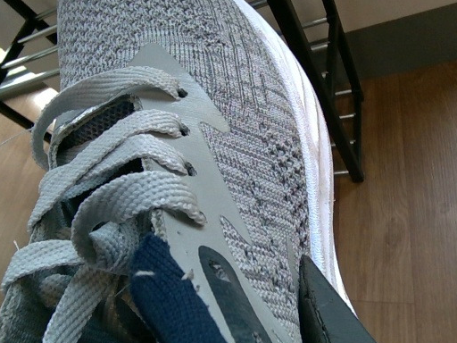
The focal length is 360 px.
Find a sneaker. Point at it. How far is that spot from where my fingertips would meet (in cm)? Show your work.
Where the fingertips would meet: pixel (291, 268), depth ~ 10.0 cm
Sneaker: pixel (154, 277), depth ~ 6.0 cm
Forward = object depth - fingertip depth = 6.0 - 10.0 = -4.0 cm
Right of the fingertips ~ -2.6 cm
Down from the fingertips ~ -0.7 cm
Total distance = sqrt(forward**2 + right**2 + down**2) = sqrt((-4.0)**2 + (-2.6)**2 + (-0.7)**2) = 4.8 cm
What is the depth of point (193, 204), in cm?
6.8
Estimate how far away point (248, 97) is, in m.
0.108
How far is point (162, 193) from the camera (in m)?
0.067
